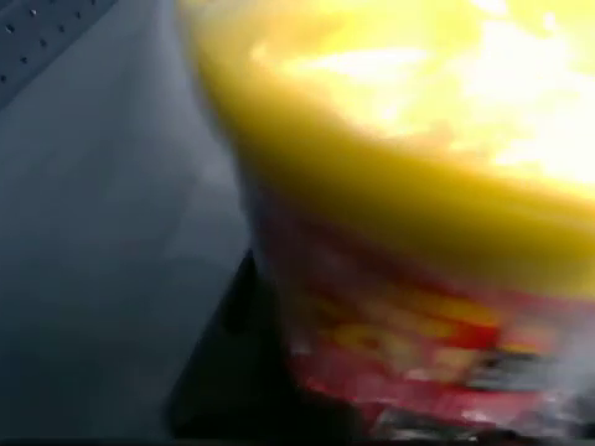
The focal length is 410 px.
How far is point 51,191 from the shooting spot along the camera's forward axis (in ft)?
0.88

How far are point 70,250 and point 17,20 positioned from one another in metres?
0.21

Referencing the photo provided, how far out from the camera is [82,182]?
27.5 cm

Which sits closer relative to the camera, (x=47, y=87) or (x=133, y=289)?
(x=133, y=289)

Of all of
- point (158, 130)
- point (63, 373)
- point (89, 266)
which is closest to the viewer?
point (63, 373)

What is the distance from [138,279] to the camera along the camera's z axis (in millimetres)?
234

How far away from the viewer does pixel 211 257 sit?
244mm

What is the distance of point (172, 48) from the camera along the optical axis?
37.7cm

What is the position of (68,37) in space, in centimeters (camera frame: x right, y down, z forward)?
(-20.0, -16.3, 38.0)

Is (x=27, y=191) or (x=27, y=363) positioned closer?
(x=27, y=363)

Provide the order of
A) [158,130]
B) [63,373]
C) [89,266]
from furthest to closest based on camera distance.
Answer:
1. [158,130]
2. [89,266]
3. [63,373]

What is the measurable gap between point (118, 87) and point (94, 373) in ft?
0.75

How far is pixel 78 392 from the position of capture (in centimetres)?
19.8

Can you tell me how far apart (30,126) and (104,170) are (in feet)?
0.24

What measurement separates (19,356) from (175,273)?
7.9cm

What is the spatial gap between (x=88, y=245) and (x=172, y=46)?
21.8cm

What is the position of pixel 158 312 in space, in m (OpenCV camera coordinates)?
(-0.073, 0.048, 0.223)

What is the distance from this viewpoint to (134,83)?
343mm

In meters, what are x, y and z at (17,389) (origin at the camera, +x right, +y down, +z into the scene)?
(-0.127, 0.077, 0.197)

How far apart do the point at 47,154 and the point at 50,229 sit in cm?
6.7

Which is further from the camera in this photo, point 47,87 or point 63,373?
point 47,87

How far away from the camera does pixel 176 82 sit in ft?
1.13

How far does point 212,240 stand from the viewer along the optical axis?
0.25 m
